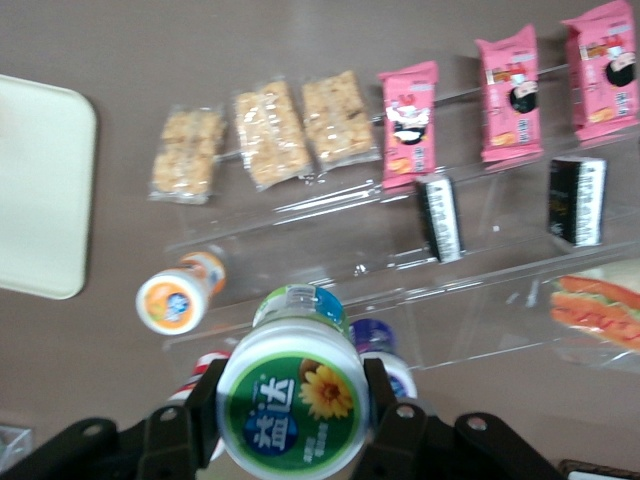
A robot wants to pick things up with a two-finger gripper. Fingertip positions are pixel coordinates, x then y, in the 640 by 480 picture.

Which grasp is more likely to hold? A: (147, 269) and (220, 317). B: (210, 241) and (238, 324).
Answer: A

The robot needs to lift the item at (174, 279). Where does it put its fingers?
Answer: [[154, 263], [212, 323]]

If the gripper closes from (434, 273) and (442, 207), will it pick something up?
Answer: No

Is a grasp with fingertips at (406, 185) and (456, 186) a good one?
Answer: Yes

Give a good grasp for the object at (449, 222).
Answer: [[407, 222], [462, 209]]

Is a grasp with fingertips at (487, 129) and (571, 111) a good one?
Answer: No

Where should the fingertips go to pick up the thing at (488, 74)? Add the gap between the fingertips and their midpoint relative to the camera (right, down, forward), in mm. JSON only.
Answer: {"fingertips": [[463, 94], [539, 112]], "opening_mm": 84, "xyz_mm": [189, -146, 408]}

